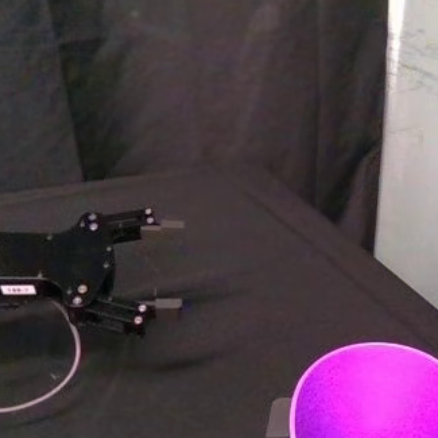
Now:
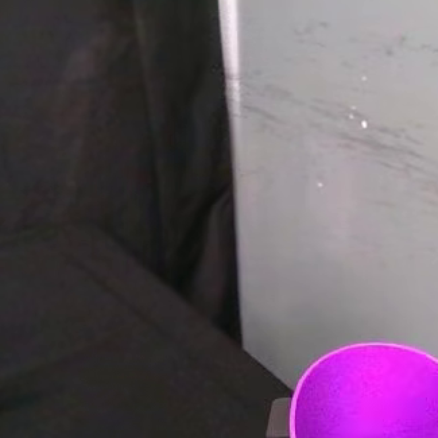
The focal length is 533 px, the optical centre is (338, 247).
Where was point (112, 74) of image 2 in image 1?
[291, 27]
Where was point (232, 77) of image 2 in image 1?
[393, 36]
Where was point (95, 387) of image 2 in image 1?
[276, 294]
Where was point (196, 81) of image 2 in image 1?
[361, 38]
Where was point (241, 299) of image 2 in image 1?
[376, 253]
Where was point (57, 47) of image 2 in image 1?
[249, 1]
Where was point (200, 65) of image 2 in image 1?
[366, 22]
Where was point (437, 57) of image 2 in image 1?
out of view
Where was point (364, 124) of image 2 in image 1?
out of view
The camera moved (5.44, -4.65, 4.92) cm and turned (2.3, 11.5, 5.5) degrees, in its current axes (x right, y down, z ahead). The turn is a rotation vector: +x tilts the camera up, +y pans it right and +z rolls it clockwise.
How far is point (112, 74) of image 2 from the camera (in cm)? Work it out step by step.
Same point in image 1: (291, 27)
Lens distortion: small
Without the rotation = (291, 27) rotated by (-2.3, -11.5, -5.5) degrees = (161, 54)
Shift in x = 161 - 112 = 49 px
Pixels from centre = 161 - 338 = -177 px
Depth = (focal length * move right - pixels from centre * move ahead) / shift = (533 * 5.44 - (-177) * 4.92) / 49 = (2899.52 - (-870.84)) / 49 = 3770.36 / 49 = 76.9 cm
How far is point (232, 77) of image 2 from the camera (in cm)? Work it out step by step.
Same point in image 1: (393, 36)
Lens distortion: small
Without the rotation = (393, 36) rotated by (-2.3, -11.5, -5.5) degrees = (267, 61)
Shift in x = 267 - 232 = 35 px
Pixels from centre = 267 - 338 = -71 px
Depth = (focal length * move right - pixels from centre * move ahead) / shift = (533 * 5.44 - (-71) * 4.92) / 35 = (2899.52 - (-349.32)) / 35 = 3248.84 / 35 = 92.8 cm
